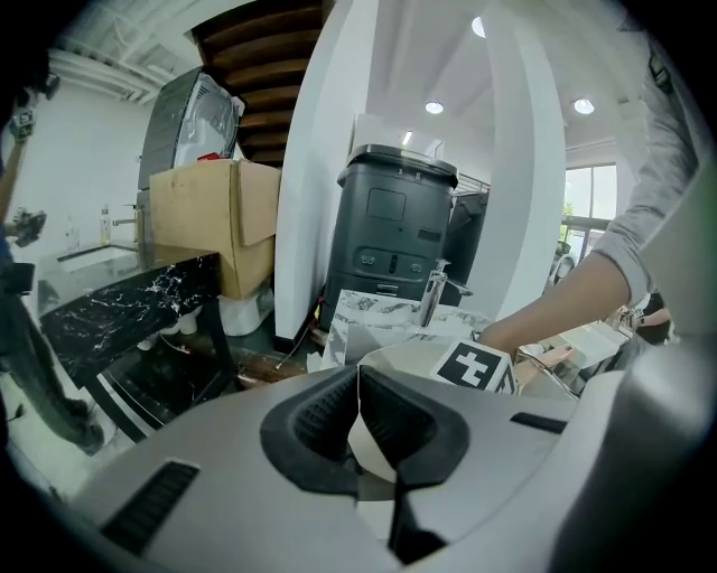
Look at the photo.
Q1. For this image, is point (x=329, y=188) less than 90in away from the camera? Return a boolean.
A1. True

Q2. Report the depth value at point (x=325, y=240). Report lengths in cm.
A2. 116.8

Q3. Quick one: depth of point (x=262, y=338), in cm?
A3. 91.2

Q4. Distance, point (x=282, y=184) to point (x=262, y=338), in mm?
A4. 842

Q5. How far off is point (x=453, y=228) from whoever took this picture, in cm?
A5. 104.3

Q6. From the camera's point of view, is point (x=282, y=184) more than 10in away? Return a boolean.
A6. True

